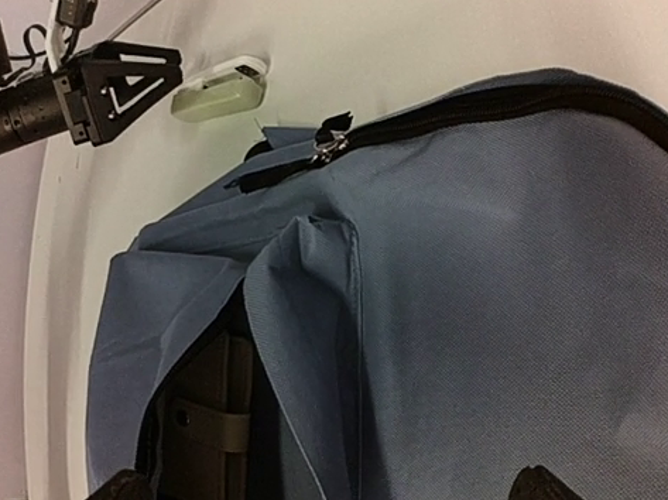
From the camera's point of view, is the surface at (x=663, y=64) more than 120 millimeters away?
Yes
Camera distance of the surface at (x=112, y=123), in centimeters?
About 34.4 centimeters
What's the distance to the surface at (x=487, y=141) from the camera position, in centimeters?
About 19.1 centimeters
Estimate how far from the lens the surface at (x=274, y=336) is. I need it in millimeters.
About 190 millimeters
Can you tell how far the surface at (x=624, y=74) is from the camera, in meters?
About 0.228 meters
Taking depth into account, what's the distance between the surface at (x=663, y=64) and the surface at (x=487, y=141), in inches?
About 5.3 inches
